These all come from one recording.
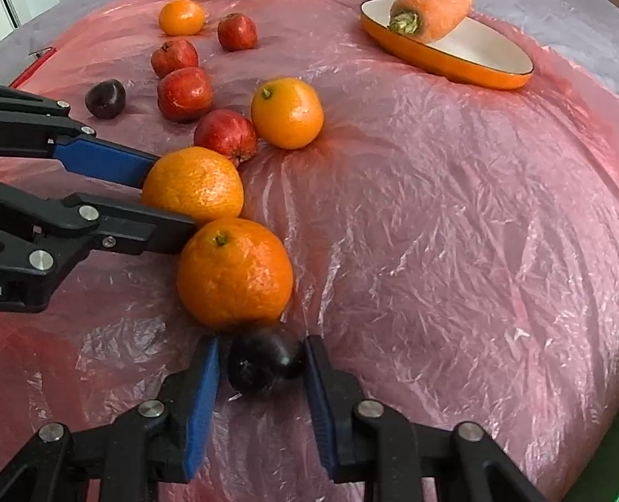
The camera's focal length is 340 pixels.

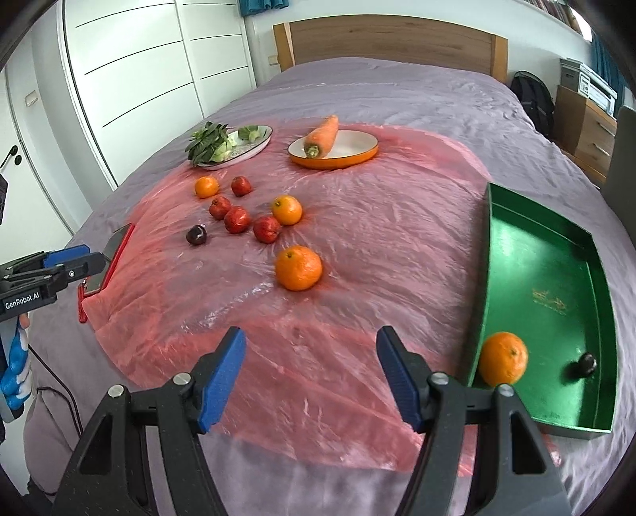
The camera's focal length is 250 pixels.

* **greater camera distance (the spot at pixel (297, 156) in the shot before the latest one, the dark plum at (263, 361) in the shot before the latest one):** the spot at pixel (297, 156) in the shot before the latest one
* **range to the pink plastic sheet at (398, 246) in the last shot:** 237 millimetres
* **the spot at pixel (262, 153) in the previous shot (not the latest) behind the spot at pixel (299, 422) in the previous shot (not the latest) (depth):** 66 millimetres
